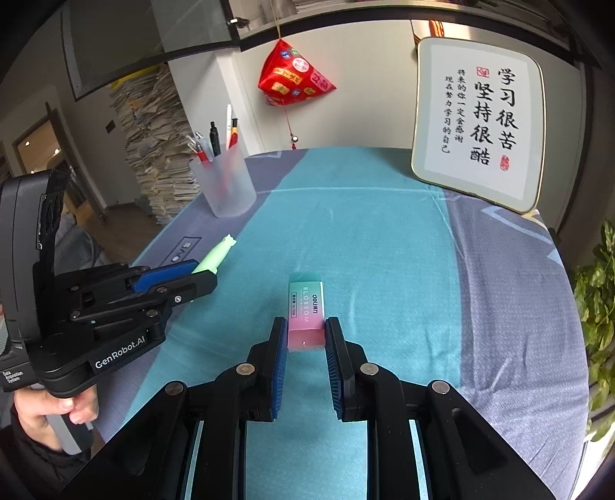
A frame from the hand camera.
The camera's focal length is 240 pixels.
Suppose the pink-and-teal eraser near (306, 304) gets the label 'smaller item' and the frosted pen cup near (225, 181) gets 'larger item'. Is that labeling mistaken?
no
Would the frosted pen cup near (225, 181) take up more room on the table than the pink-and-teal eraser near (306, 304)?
yes
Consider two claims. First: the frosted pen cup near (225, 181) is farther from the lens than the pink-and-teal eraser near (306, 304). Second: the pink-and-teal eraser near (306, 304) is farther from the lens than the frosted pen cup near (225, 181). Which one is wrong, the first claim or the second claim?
the second claim
